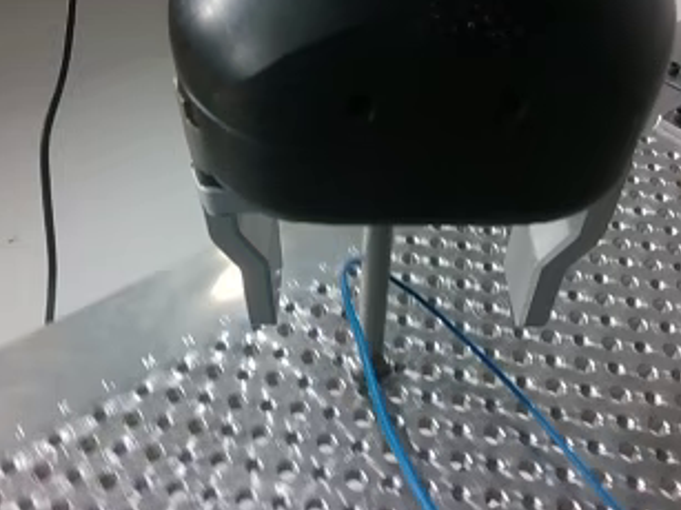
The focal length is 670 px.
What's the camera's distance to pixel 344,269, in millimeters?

Around 351 mm.

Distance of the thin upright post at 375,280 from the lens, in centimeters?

Around 26 cm.

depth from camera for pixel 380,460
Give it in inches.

Around 11 in.

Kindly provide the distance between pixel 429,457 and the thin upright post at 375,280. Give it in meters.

Around 0.08 m.

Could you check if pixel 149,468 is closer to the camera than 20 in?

Yes.

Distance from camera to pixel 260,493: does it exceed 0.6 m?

No.

